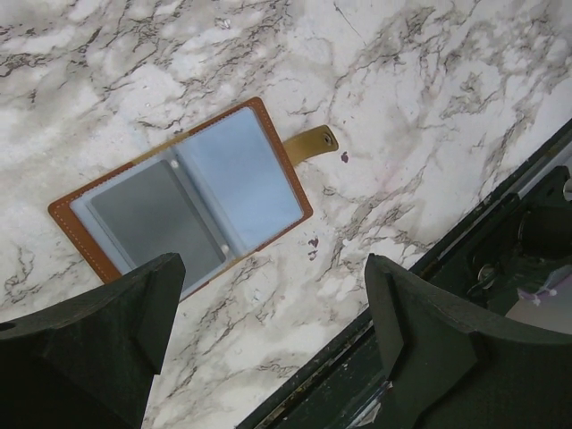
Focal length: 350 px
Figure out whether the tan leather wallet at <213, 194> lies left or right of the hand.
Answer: Left
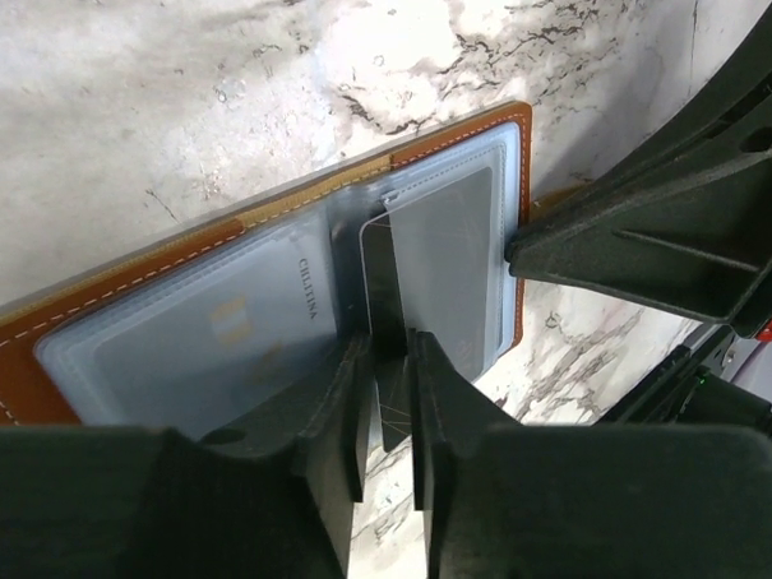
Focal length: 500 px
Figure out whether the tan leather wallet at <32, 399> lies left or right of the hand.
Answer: Left
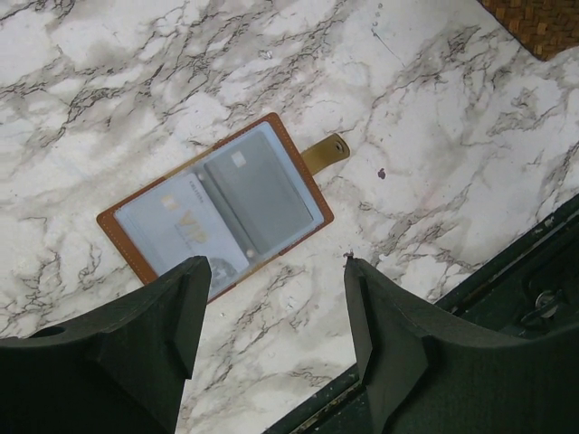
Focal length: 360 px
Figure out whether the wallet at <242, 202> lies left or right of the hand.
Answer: Left
